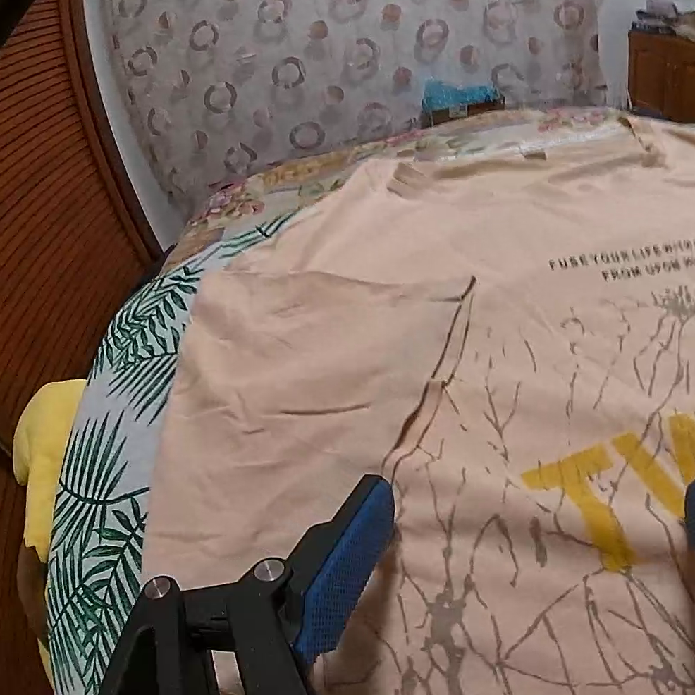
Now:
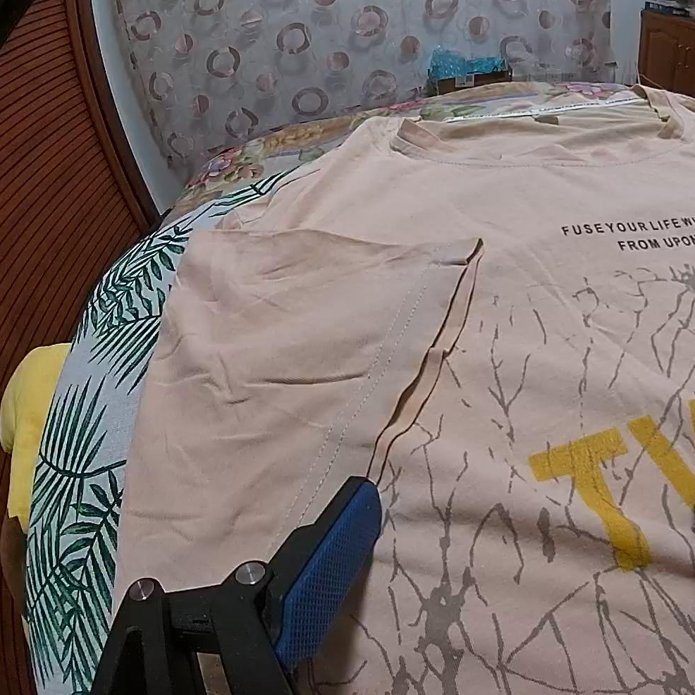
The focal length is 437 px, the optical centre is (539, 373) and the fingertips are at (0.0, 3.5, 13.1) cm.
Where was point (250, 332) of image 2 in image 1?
[264, 367]
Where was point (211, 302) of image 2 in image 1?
[226, 340]
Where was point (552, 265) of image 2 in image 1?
[541, 297]
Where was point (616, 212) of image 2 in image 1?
[600, 243]
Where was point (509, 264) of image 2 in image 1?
[500, 299]
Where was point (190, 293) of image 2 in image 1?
[205, 332]
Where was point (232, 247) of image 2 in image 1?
[243, 288]
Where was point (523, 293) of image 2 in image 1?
[514, 325]
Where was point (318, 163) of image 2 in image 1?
[320, 206]
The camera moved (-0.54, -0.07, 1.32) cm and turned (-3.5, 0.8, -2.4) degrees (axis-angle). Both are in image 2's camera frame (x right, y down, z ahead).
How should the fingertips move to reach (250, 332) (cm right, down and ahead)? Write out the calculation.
Match in image 1: (264, 367)
Lens distortion: too large to triangulate
Depth by eye ≈ 14.6 cm
Right of the camera ≈ -11.5 cm
Down from the camera ≈ -1.7 cm
Offset = (right, down, depth) - fingertips = (-11.5, -1.7, 14.6) - (0.0, 3.5, 13.1) = (-11.5, -5.2, 1.5) cm
Between the fingers? no
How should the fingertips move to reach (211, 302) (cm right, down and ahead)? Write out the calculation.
Match in image 1: (226, 340)
Lens distortion: too large to triangulate
Depth by eye ≈ 15.5 cm
Right of the camera ≈ -14.8 cm
Down from the camera ≈ -3.2 cm
Offset = (right, down, depth) - fingertips = (-14.8, -3.2, 15.5) - (0.0, 3.5, 13.1) = (-14.8, -6.7, 2.4) cm
Between the fingers? no
